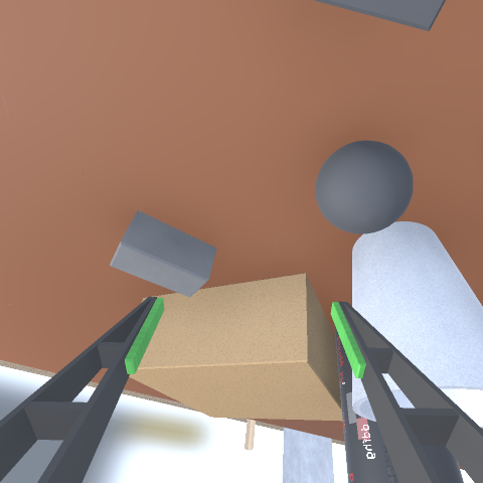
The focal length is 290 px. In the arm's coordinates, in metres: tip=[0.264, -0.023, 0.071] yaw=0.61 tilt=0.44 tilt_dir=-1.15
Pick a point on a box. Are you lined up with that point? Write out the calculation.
Box: at (247, 351)
Going straight down, the gripper lands at: (262, 194)
Error right in the picture ≈ -0.001 m
Error up in the picture ≈ -0.085 m
Picture right, in the arm's axes = (cos(yaw), sin(yaw)) = (cos(0.61), sin(0.61)) = (0.820, 0.573)
Picture up, in the arm's axes = (-sin(yaw), cos(yaw)) = (-0.573, 0.820)
Move = error right × picture right + error up × picture up = -0.001 × (0.820, 0.573) + (-0.085) × (-0.573, 0.820) = (0.048, -0.070) m
New position = tip + move = (0.264, -0.023) + (0.048, -0.070) = (0.312, -0.093) m
Length of the move = √(0.048² + (-0.070)²) = 0.085 m
Lined up (within 0.02 m)? 0.085 ≥ 0.02, so no
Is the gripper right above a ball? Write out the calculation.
Ball: at (364, 187)
Going straight down, the gripper lands at: (262, 194)
Error right in the picture ≈ 0.040 m
Error up in the picture ≈ 0.036 m
Picture right, in the arm's axes = (cos(yaw), sin(yaw)) = (cos(0.61), sin(0.61)) = (0.820, 0.573)
Picture up, in the arm's axes = (-sin(yaw), cos(yaw)) = (-0.573, 0.820)
Move = error right × picture right + error up × picture up = 0.040 × (0.820, 0.573) + 0.036 × (-0.573, 0.820) = (0.012, 0.052) m
New position = tip + move = (0.264, -0.023) + (0.012, 0.052) = (0.276, 0.029) m
Length of the move = √(0.012² + 0.052²) = 0.053 m
Lined up (within 0.02 m)? 0.053 ≥ 0.02, so no
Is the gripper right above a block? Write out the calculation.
Block: at (164, 256)
Going straight down, the gripper lands at: (262, 194)
Error right in the picture ≈ -0.054 m
Error up in the picture ≈ -0.033 m
Picture right, in the arm's axes = (cos(yaw), sin(yaw)) = (cos(0.61), sin(0.61)) = (0.820, 0.573)
Picture up, in the arm's axes = (-sin(yaw), cos(yaw)) = (-0.573, 0.820)
Move = error right × picture right + error up × picture up = -0.054 × (0.820, 0.573) + (-0.033) × (-0.573, 0.820) = (-0.025, -0.058) m
New position = tip + move = (0.264, -0.023) + (-0.025, -0.058) = (0.239, -0.081) m
Length of the move = √((-0.025)² + (-0.058)²) = 0.063 m
Lined up (within 0.02 m)? 0.063 ≥ 0.02, so no
